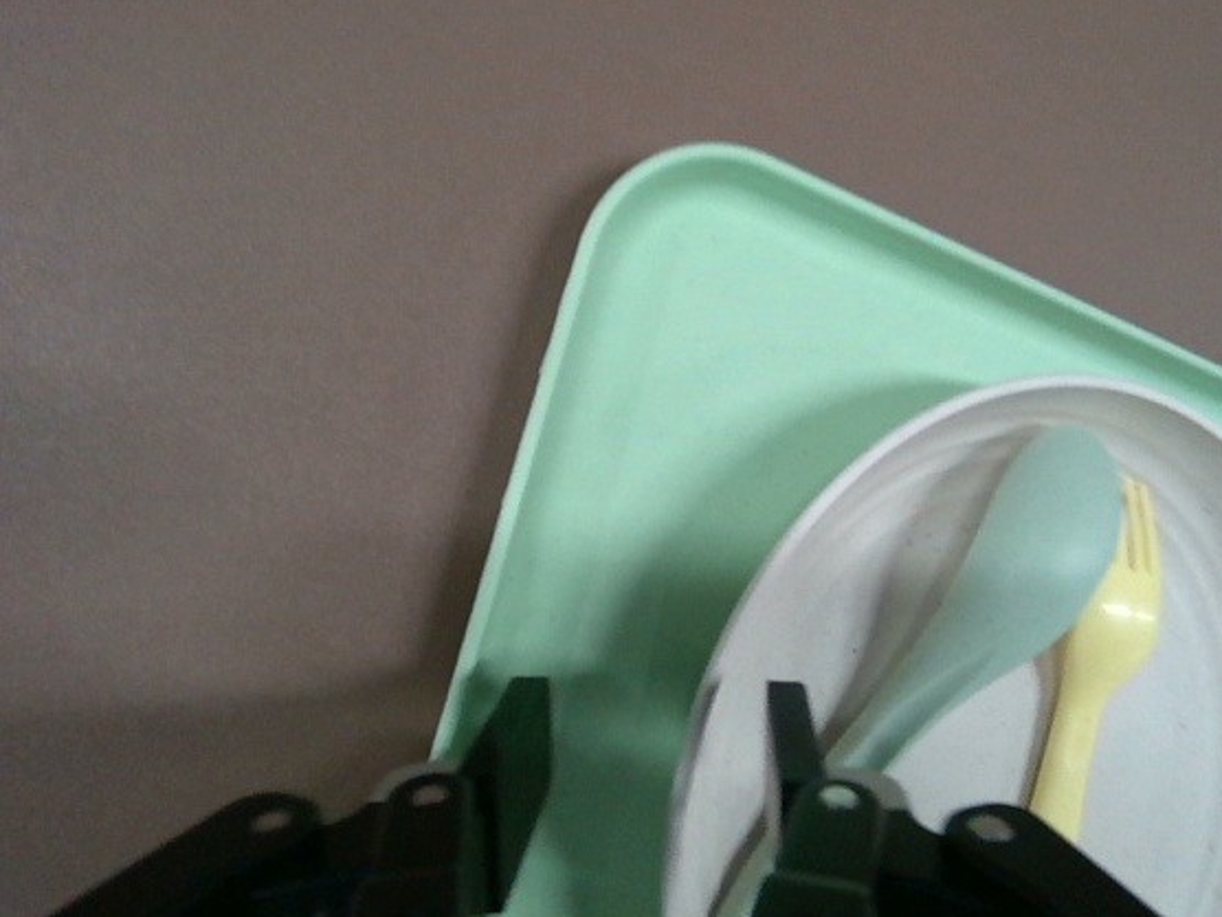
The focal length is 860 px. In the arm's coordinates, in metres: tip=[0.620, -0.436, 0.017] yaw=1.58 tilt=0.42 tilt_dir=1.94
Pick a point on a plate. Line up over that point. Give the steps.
Plate: at (1218, 803)
Where the gripper would land: (656, 760)
Offset right in the image ≈ 0.142 m
Offset up in the image ≈ -0.028 m
Image right, in the arm's axes = (cos(yaw), sin(yaw)) = (cos(1.58), sin(1.58)) = (-0.009, 1.000)
Image up, in the arm's axes = (-sin(yaw), cos(yaw)) = (-1.000, -0.009)
Move = offset right * image right + offset up * image up = 0.142 * (-0.009, 1.000) + (-0.028) * (-1.000, -0.009) = (0.027, 0.142) m
New position = tip + move = (0.620, -0.436) + (0.027, 0.142) = (0.647, -0.294) m
Length of the move = sqrt(0.027^2 + 0.142^2) = 0.145 m
Lined up before the move (within 0.02 m)? 0.145 >= 0.02, so no
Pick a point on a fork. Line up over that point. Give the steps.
Fork: at (1111, 638)
Where the gripper would land: (656, 760)
Offset right in the image ≈ 0.103 m
Offset up in the image ≈ 0.016 m
Image right, in the arm's axes = (cos(yaw), sin(yaw)) = (cos(1.58), sin(1.58)) = (-0.009, 1.000)
Image up, in the arm's axes = (-sin(yaw), cos(yaw)) = (-1.000, -0.009)
Move = offset right * image right + offset up * image up = 0.103 * (-0.009, 1.000) + 0.016 * (-1.000, -0.009) = (-0.017, 0.103) m
New position = tip + move = (0.620, -0.436) + (-0.017, 0.103) = (0.603, -0.333) m
Length of the move = sqrt((-0.017)^2 + 0.103^2) = 0.104 m
Lined up before the move (within 0.02 m)? 0.104 >= 0.02, so no
